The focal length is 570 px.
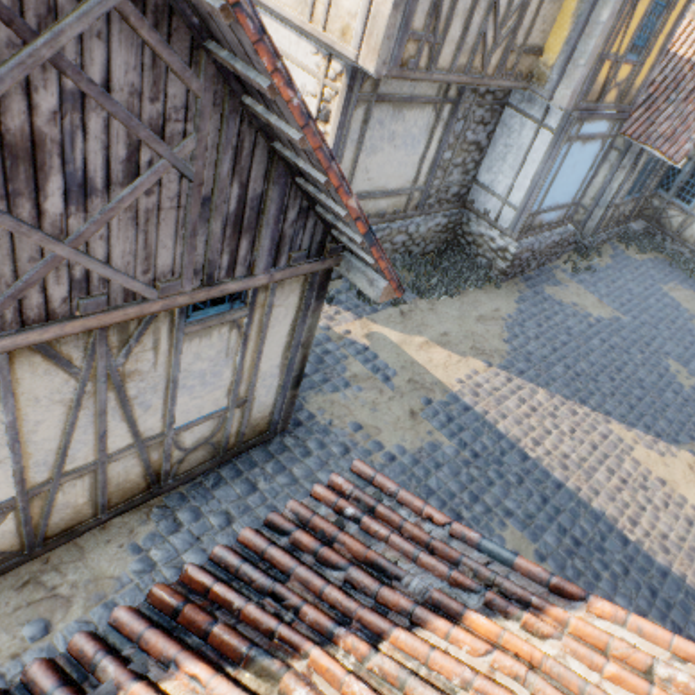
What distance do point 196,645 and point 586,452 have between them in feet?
27.7

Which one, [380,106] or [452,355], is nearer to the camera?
[380,106]

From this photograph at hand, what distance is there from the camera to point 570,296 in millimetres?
14181

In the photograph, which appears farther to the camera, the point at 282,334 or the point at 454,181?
the point at 454,181

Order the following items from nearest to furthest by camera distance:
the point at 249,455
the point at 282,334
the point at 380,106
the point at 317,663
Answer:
the point at 317,663 < the point at 282,334 < the point at 249,455 < the point at 380,106

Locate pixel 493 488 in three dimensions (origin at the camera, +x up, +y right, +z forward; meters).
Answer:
(-2.16, 2.25, 8.36)

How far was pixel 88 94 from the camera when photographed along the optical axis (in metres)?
3.55

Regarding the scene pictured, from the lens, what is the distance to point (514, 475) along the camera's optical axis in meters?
8.68

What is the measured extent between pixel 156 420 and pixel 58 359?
4.98ft

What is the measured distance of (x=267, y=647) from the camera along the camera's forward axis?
271 cm

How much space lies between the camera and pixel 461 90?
36.3 feet

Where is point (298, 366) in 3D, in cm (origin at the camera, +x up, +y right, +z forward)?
(-27, -57, 741)

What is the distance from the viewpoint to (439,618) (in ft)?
9.01

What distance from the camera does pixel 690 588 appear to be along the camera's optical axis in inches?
304

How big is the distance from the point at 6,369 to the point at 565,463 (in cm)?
791

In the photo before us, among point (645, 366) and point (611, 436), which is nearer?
point (611, 436)

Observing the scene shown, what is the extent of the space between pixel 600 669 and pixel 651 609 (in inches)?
240

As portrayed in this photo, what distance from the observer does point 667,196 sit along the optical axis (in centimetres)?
1889

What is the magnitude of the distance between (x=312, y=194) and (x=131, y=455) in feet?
11.0

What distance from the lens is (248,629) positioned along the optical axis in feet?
9.20

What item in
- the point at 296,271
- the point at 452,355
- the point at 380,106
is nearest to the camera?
the point at 296,271

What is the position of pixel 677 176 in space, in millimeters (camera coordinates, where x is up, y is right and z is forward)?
(5771, 11242, 18489)

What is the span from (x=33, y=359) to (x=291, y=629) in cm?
312
